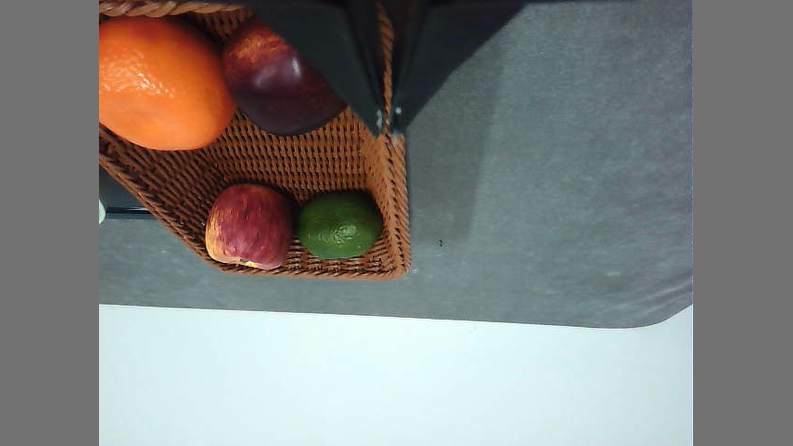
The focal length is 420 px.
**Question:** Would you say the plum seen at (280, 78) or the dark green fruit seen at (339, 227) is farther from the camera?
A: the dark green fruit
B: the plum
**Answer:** A

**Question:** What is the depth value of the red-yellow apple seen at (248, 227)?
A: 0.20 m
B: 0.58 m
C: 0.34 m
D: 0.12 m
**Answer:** C

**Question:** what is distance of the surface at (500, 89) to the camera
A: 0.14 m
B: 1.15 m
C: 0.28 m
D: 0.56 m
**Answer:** C

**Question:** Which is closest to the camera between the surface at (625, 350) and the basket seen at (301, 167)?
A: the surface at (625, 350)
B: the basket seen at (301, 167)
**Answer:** B

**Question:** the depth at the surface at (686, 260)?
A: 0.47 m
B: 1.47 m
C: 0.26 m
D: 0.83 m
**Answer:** A

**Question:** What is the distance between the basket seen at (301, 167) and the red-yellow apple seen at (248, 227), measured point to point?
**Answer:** 0.06 m

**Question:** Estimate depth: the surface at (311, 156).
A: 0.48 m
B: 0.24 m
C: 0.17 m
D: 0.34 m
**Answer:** D

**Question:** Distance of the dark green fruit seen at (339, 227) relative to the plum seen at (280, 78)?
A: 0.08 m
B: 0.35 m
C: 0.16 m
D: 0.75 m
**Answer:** C

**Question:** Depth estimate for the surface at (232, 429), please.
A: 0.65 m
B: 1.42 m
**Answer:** A

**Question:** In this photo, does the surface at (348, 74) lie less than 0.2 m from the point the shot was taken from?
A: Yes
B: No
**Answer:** A

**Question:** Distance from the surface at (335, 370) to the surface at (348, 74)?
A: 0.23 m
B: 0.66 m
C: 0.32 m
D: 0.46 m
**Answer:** B

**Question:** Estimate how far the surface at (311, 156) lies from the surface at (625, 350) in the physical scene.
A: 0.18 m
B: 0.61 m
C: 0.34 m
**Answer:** B

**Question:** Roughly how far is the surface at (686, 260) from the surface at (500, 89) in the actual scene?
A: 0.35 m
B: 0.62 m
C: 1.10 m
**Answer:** A

